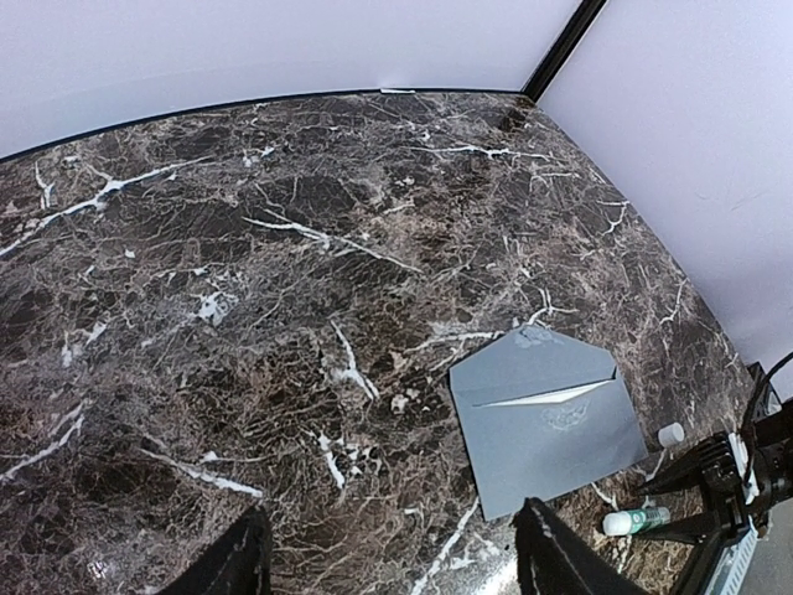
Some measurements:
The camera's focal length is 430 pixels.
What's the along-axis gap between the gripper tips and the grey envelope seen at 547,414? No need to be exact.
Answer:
~22 cm
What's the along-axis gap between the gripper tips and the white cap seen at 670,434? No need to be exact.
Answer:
~23 cm
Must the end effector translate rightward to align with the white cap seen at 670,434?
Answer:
yes
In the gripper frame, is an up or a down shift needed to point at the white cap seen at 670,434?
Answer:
down
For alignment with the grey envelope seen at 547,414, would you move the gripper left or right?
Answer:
right
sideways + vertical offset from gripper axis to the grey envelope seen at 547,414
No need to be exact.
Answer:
14 cm right / 15 cm down
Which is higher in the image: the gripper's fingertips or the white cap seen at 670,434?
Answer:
the white cap seen at 670,434
